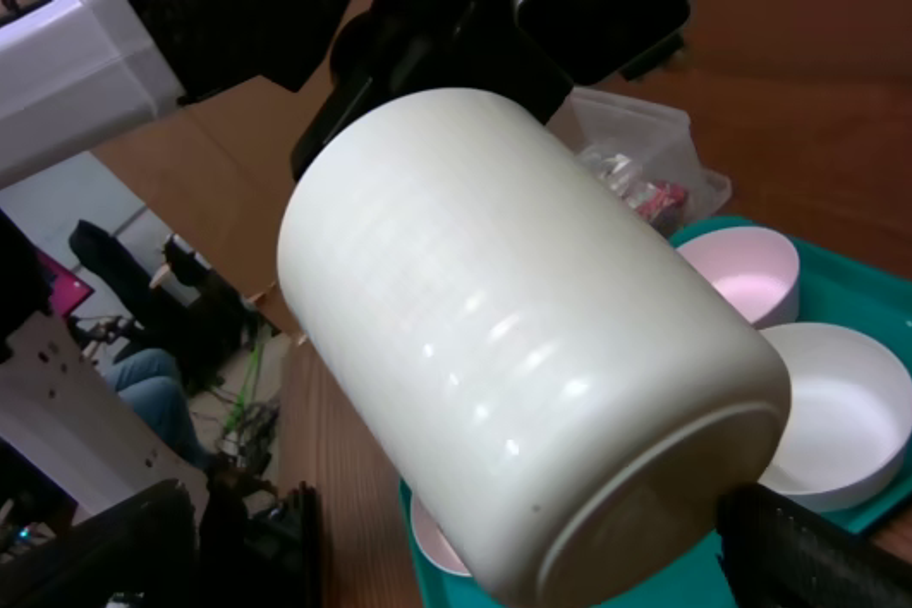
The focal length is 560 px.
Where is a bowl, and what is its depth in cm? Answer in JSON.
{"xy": [835, 464], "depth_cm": 31.0}
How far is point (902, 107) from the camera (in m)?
0.517
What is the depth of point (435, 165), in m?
0.101
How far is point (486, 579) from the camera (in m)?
0.081
